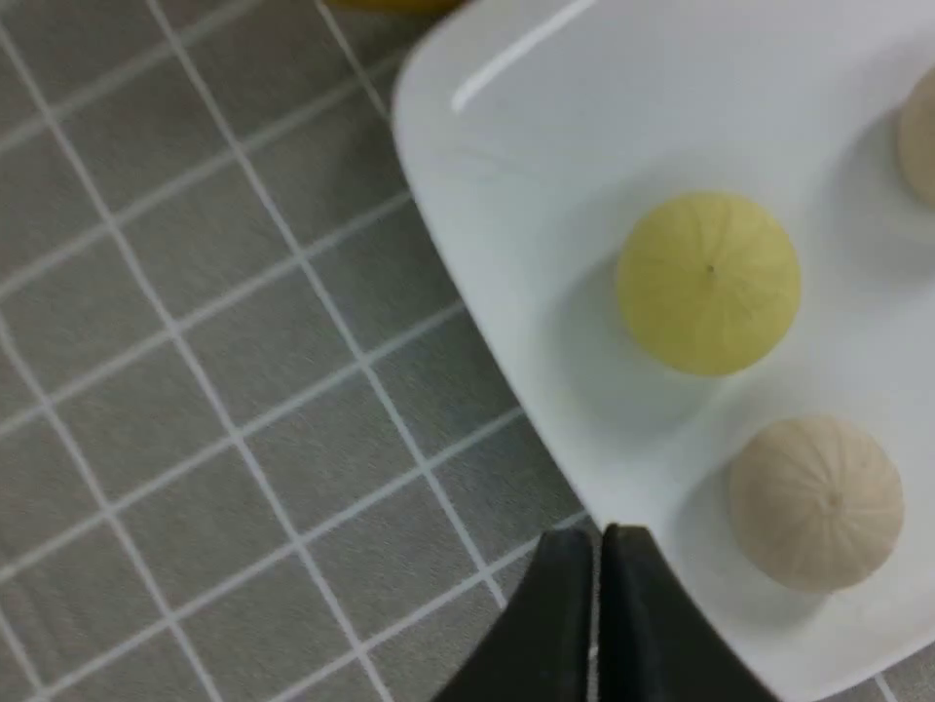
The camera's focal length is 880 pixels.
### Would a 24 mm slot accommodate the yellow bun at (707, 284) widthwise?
no

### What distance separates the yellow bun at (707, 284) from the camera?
~252 mm

